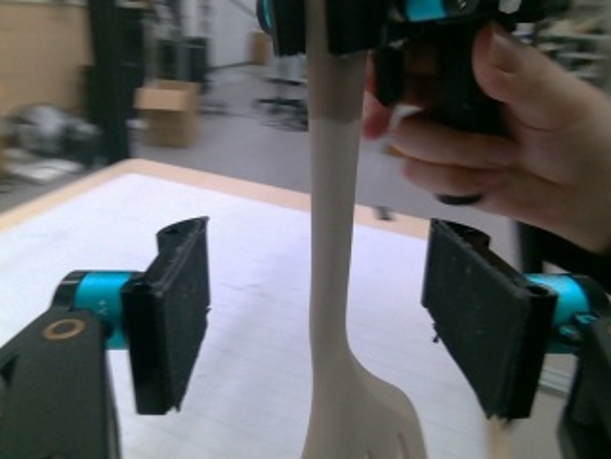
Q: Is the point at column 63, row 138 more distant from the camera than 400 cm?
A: no
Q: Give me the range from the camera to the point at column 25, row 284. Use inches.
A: 14.4
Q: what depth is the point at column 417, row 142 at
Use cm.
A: 19.8
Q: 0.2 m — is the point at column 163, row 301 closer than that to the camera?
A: yes
